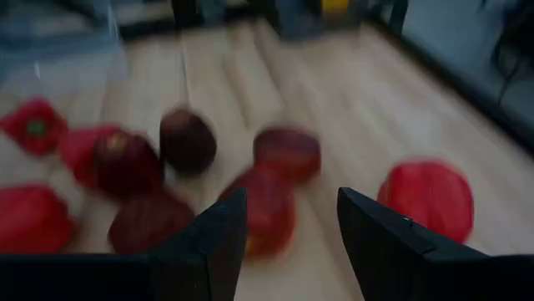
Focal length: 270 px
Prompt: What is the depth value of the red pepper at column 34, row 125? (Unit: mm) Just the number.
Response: 343

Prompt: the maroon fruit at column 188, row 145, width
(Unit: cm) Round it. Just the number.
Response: 6

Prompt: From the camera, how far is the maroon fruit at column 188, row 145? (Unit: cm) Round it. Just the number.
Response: 29

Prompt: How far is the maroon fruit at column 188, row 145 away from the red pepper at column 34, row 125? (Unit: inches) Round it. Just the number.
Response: 9

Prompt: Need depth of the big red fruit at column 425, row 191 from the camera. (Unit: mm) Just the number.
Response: 226

